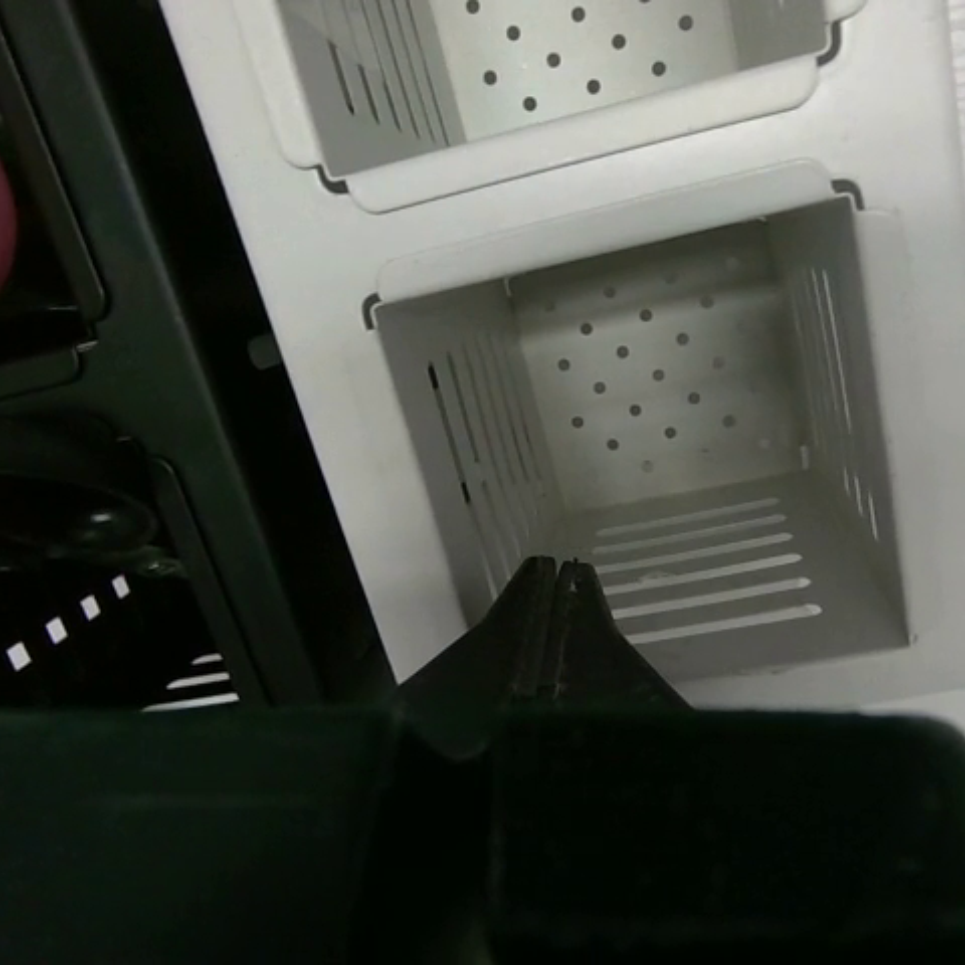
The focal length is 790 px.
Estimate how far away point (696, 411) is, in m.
0.238
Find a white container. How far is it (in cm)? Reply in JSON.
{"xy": [417, 101], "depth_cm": 17.5}
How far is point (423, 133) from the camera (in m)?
0.174
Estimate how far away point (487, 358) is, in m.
0.190
